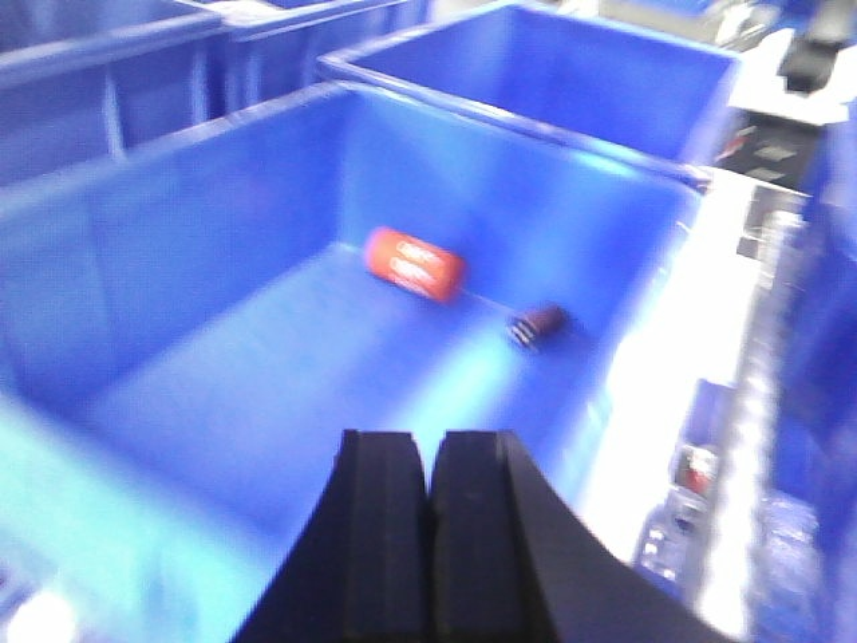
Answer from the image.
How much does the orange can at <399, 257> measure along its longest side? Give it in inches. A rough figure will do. 4 inches
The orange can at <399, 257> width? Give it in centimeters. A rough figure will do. 5 centimeters
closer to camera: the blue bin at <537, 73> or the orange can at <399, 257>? The orange can
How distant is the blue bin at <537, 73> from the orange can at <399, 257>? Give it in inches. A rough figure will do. 18 inches
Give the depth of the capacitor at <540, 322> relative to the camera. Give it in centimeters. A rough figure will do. 56 centimeters
